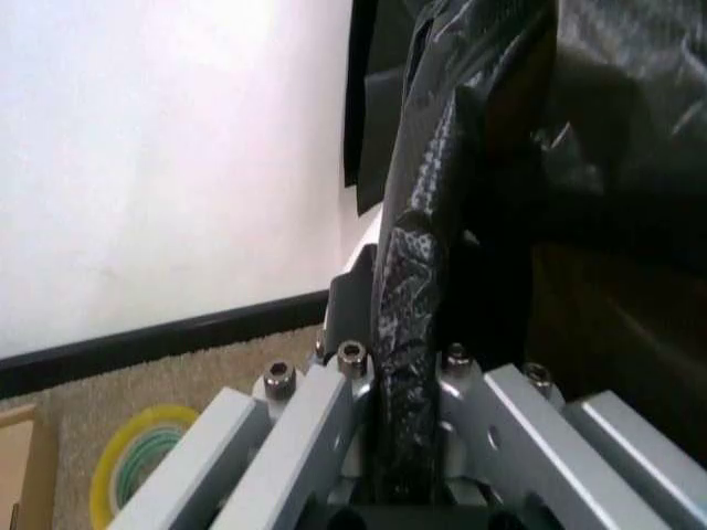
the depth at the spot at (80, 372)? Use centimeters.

Depth: 44.1 centimeters.

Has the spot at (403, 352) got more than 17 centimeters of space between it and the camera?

No

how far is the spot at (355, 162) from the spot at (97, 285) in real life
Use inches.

Looks like 11.8 inches.

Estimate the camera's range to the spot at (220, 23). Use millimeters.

Looks like 292 millimeters.

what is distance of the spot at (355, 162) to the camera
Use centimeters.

The camera is 38.4 centimeters from the spot at (355, 162).

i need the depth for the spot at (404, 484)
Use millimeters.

About 89 millimeters from the camera.

